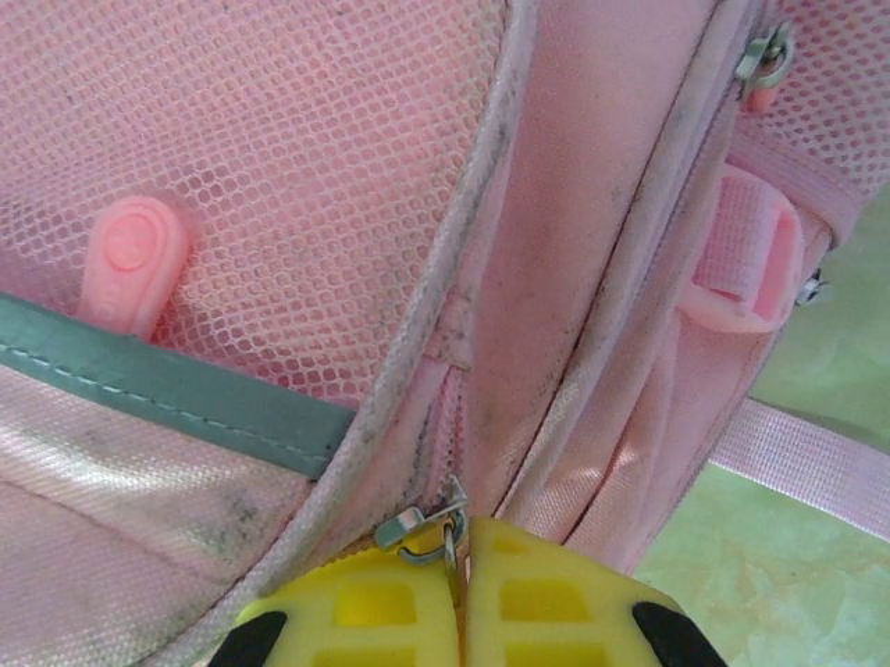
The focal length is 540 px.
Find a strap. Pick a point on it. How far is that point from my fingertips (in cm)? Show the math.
Where the fingertips would meet: pixel (459, 546), depth ≈ 9.3 cm
Strap: pixel (811, 464), depth ≈ 18.2 cm
Ahead = object depth - fingertip depth = 18.2 - 9.3 = 8.9 cm
Right of the fingertips ≈ 12.2 cm
Down from the fingertips ≈ 0.8 cm
Distance = √(ahead² + right² + down²) = √(8.9² + 12.2² + 0.8²) = 15.1 cm
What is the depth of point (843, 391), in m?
0.18
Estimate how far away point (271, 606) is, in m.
0.07
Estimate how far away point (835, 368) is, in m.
0.18
